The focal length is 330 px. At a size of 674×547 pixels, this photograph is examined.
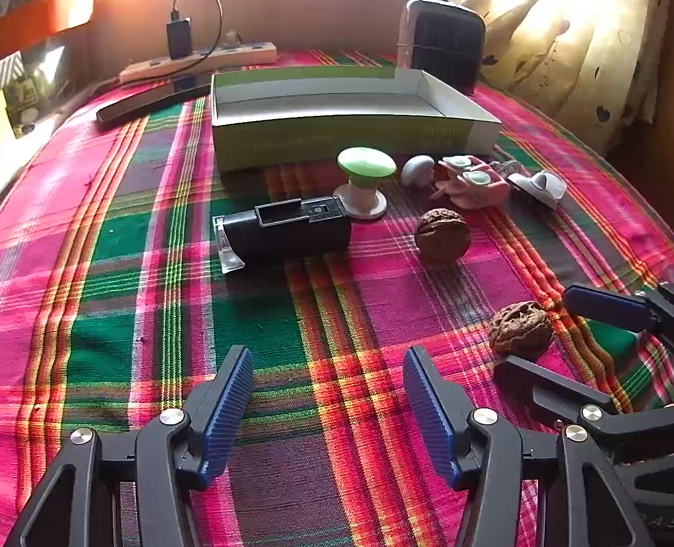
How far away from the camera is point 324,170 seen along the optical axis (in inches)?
8.55

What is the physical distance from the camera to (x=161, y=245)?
0.161 meters

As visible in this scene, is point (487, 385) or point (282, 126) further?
point (282, 126)

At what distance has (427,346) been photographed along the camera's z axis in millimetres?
136

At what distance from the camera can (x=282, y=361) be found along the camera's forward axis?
0.126 meters

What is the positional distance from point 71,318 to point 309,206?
137mm

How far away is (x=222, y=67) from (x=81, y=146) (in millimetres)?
266

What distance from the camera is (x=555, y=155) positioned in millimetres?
306

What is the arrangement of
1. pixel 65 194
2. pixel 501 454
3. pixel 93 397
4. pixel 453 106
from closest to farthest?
pixel 501 454 < pixel 93 397 < pixel 65 194 < pixel 453 106

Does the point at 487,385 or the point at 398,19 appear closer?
the point at 487,385

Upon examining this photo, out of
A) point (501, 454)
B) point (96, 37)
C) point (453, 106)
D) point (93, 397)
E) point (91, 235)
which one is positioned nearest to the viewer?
point (501, 454)

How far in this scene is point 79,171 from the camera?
20.8 centimetres

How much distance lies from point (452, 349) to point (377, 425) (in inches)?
1.93

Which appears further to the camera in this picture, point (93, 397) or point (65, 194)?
point (65, 194)

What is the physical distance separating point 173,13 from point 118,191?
1.286 feet

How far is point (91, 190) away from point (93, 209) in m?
0.030

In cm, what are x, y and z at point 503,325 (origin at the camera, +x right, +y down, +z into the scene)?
(7.4, 2.3, 13.1)

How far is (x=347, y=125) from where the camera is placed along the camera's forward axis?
0.205m

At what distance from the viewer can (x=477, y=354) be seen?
0.134 meters

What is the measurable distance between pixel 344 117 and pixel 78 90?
1.894 feet

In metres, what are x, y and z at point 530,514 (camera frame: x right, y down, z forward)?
(0.077, 0.095, 0.085)

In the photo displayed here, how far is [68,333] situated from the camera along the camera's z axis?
11.8cm

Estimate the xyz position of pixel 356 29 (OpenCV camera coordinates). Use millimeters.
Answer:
(44, -500, 534)
